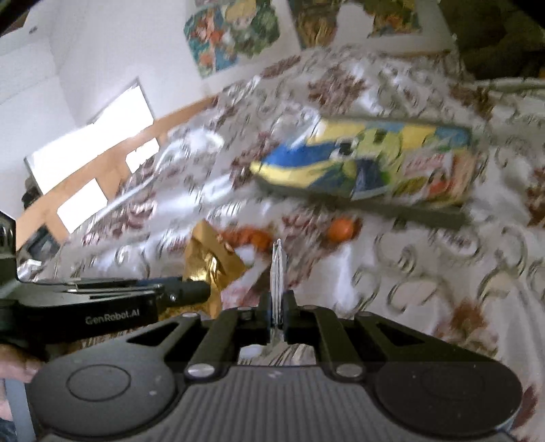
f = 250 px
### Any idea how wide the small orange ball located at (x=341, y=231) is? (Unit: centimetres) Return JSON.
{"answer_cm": 3.5}

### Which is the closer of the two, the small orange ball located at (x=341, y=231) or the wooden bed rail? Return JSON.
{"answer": "small orange ball"}

